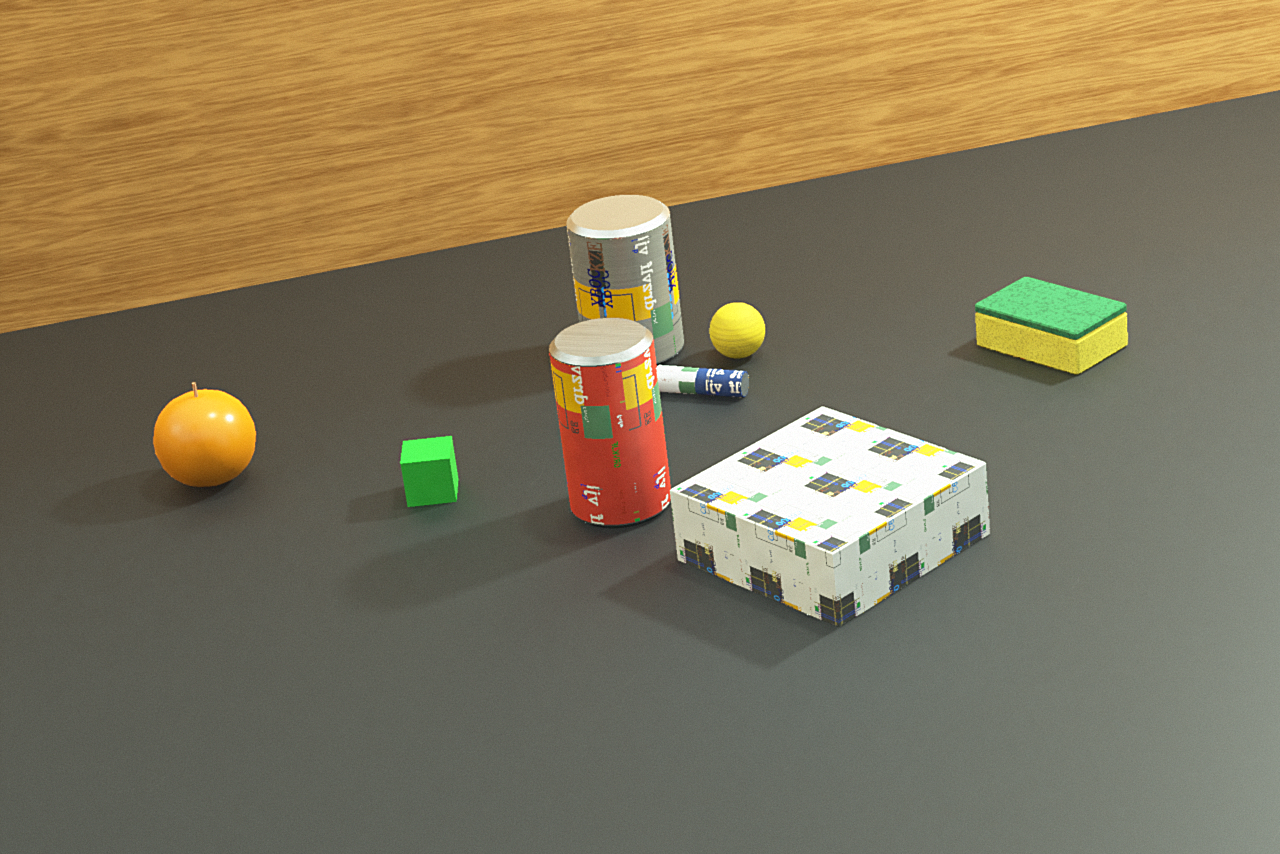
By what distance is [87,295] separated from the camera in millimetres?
2165

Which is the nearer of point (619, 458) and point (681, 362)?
point (619, 458)

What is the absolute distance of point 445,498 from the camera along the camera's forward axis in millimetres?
1790

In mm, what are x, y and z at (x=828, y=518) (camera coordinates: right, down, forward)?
(112, 54, 1609)

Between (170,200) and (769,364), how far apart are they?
53.3cm

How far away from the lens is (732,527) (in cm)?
163.2

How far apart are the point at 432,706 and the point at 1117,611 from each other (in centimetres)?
40.3

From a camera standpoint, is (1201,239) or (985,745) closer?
(985,745)

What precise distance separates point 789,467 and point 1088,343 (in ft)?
0.965

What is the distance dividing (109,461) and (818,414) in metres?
0.518

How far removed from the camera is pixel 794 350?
1.945 m

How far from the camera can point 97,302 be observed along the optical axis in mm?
2170

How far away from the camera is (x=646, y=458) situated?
5.628 ft

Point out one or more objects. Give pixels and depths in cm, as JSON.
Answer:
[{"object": "battery", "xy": [703, 381], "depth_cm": 188.4}, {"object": "sponge", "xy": [1051, 325], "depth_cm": 185.8}]

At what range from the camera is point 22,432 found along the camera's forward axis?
1963 mm

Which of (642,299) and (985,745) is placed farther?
(642,299)

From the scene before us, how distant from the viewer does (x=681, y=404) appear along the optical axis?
1.886m

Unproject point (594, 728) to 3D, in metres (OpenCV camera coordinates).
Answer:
(-0.026, 0.170, 1.525)
